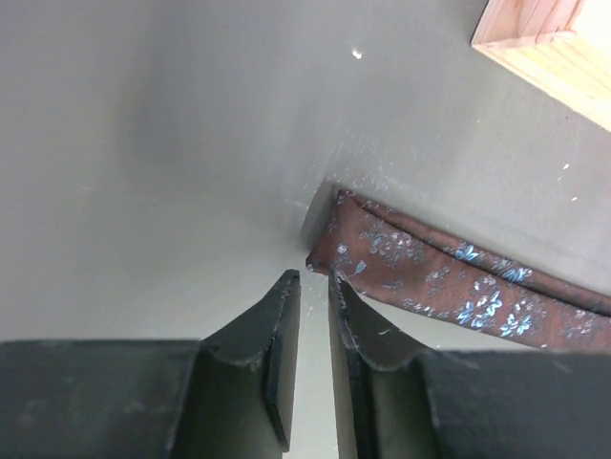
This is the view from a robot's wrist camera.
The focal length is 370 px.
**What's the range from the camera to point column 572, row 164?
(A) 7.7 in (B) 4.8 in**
(A)

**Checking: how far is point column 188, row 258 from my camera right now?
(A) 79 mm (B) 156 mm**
(B)

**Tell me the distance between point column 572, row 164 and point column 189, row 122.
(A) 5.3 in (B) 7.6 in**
(B)

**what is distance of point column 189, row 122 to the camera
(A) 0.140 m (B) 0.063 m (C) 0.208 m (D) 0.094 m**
(A)

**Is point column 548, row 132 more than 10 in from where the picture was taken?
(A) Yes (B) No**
(B)

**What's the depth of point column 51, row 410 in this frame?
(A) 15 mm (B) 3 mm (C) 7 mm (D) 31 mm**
(D)

